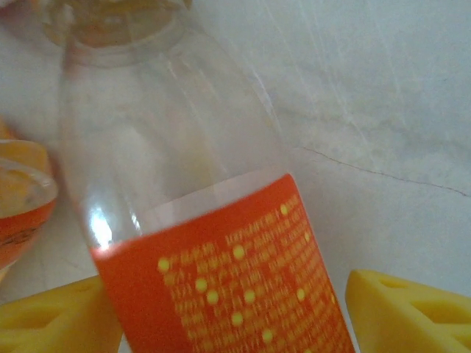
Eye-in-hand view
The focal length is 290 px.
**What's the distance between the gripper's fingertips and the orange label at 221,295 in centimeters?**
Roughly 3.7 cm

